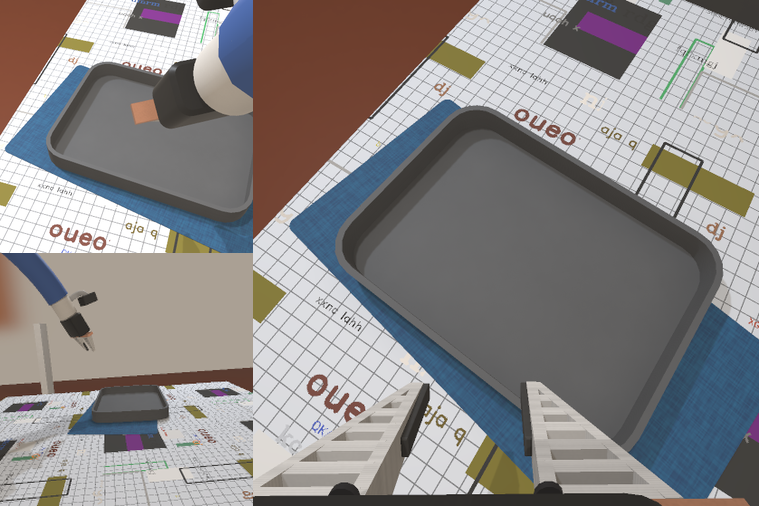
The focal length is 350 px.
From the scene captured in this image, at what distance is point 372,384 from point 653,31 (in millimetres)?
478

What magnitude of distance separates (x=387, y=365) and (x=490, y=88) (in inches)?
11.57

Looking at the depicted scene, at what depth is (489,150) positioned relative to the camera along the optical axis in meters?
0.342

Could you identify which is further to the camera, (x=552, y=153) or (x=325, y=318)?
(x=552, y=153)

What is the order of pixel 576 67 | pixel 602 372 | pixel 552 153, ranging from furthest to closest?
pixel 576 67, pixel 552 153, pixel 602 372

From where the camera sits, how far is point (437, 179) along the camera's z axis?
0.330m

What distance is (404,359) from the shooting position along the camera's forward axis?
279 millimetres

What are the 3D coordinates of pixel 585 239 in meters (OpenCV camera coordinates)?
(0.071, -0.012, 0.312)

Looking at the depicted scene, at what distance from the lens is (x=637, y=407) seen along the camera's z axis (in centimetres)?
25.7

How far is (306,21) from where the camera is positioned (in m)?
1.450

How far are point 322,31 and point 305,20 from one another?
102 millimetres

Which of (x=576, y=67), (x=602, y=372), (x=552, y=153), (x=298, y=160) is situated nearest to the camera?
(x=602, y=372)

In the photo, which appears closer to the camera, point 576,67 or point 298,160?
point 576,67

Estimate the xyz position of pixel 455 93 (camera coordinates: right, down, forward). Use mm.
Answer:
(-54, -171, 370)

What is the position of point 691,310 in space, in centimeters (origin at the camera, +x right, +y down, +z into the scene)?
(15.0, 4.7, 28.0)

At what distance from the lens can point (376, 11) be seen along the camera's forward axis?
1.477 m

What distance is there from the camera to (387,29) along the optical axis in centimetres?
144.2

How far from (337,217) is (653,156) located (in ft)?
1.022

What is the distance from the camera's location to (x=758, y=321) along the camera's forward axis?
0.294 meters

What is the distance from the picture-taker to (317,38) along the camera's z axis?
4.653 feet

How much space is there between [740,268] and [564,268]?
0.520ft

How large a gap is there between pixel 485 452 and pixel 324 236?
228mm
